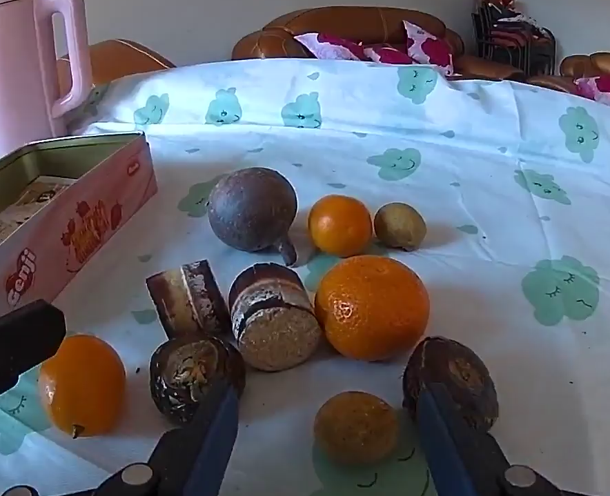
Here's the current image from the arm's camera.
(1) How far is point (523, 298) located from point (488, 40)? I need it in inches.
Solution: 158
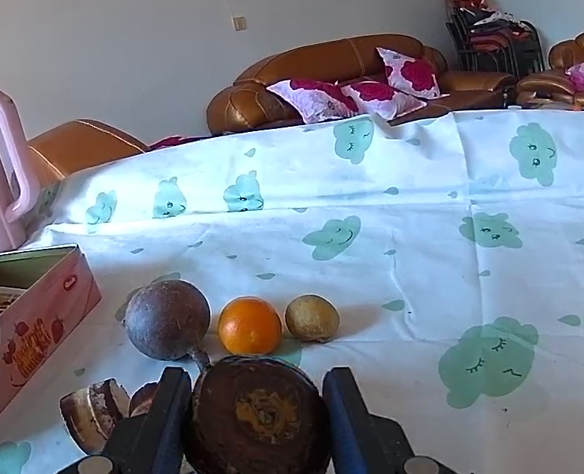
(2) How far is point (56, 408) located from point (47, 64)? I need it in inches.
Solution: 93
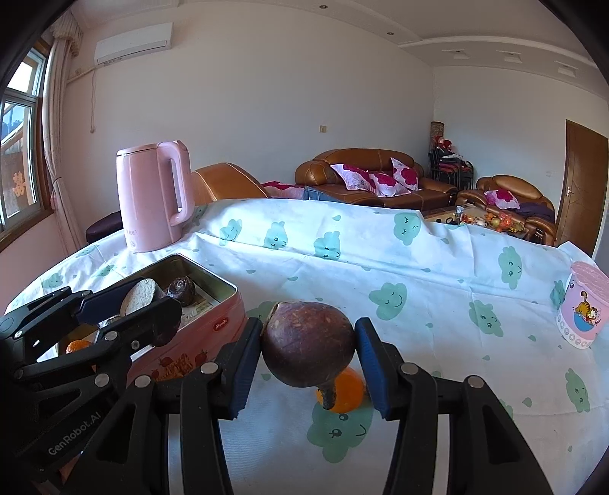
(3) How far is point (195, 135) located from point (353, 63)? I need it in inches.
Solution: 88
